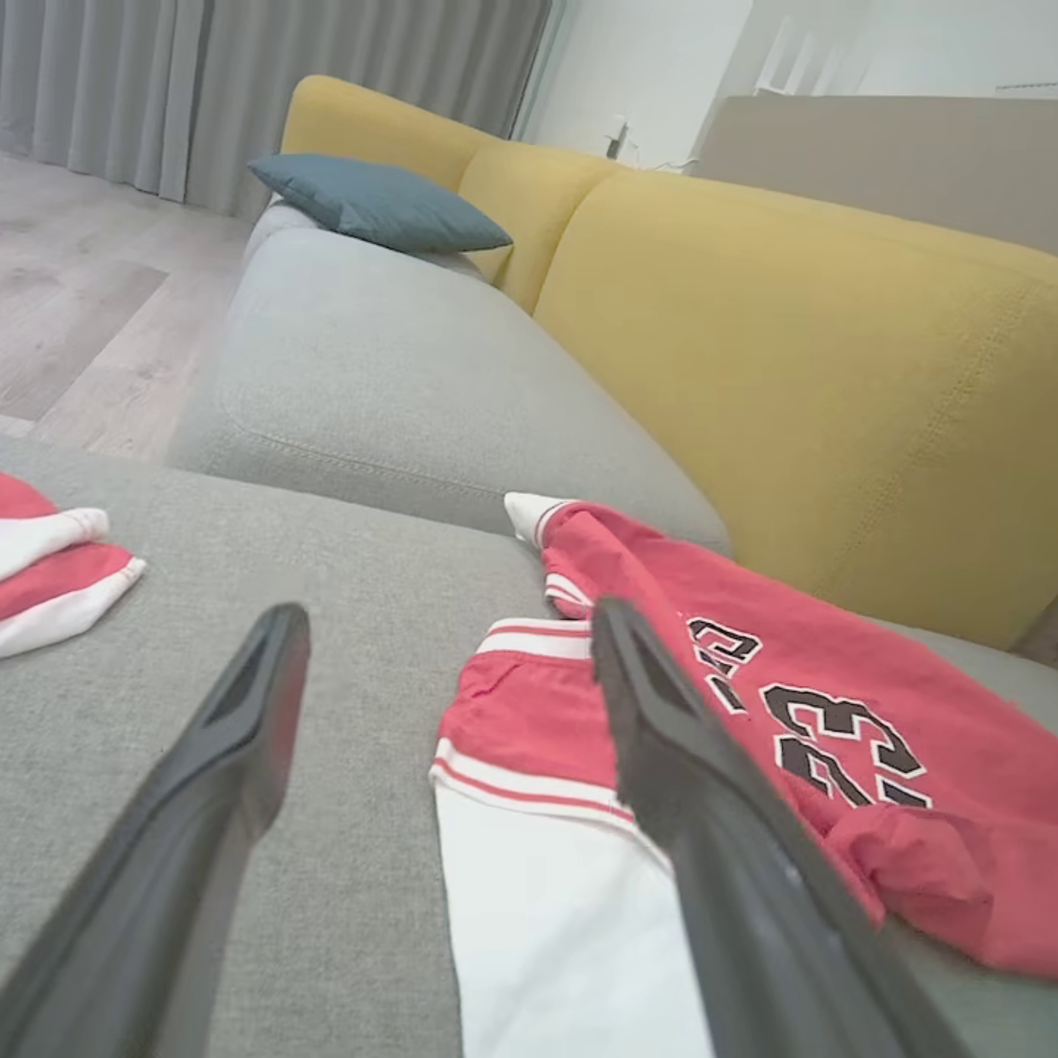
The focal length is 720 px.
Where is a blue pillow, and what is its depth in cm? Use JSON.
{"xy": [376, 203], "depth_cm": 156.1}
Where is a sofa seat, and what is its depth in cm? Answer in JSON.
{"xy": [396, 398], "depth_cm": 67.6}
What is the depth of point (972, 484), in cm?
63.9
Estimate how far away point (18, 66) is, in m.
2.973
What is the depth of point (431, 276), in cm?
134.3
